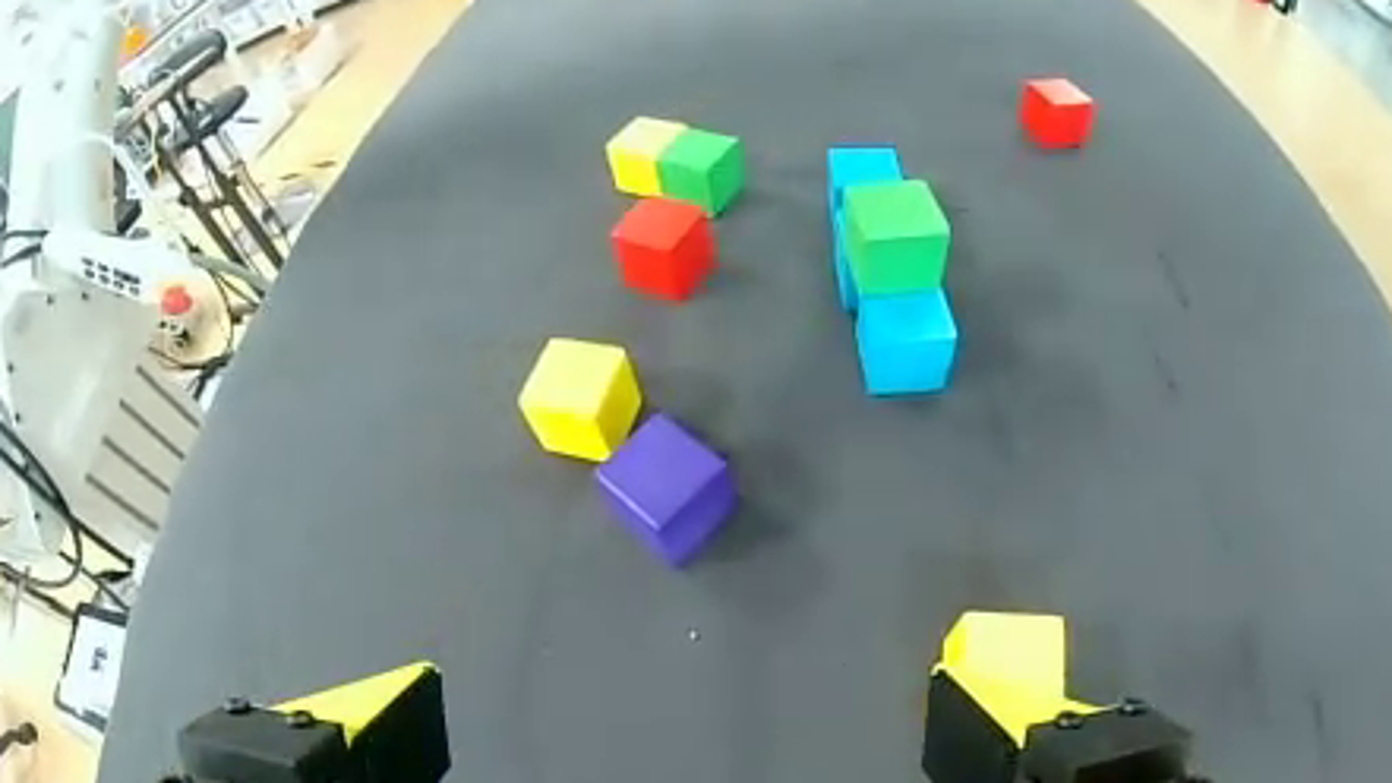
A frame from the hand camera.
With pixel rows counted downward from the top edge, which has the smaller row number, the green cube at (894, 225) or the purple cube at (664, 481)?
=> the green cube
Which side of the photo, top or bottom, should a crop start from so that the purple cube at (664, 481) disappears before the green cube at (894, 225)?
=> bottom
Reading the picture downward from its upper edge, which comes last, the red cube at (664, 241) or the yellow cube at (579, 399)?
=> the yellow cube
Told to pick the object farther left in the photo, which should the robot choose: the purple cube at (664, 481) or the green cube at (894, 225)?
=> the purple cube
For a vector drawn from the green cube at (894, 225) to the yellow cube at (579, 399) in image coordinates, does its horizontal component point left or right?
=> left
